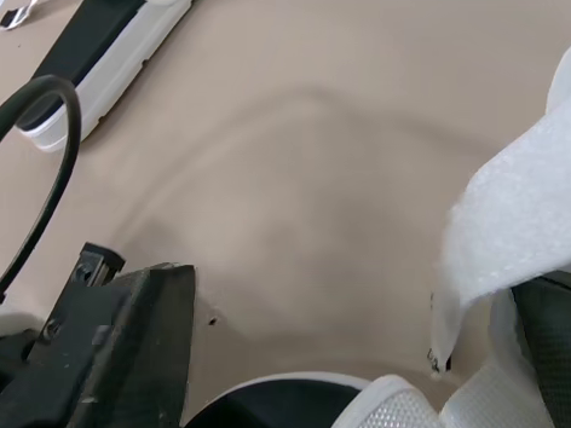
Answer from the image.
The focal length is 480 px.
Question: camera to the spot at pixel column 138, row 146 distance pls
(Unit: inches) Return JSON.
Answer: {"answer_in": 11.6}

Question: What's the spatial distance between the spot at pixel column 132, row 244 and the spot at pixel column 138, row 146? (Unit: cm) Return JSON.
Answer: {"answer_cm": 7.0}

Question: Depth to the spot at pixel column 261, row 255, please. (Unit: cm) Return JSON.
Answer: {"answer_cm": 20.3}

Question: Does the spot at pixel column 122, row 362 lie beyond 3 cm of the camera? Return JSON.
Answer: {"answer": true}

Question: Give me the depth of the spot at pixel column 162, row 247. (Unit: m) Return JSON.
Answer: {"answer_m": 0.243}

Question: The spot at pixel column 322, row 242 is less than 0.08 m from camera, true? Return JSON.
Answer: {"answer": false}

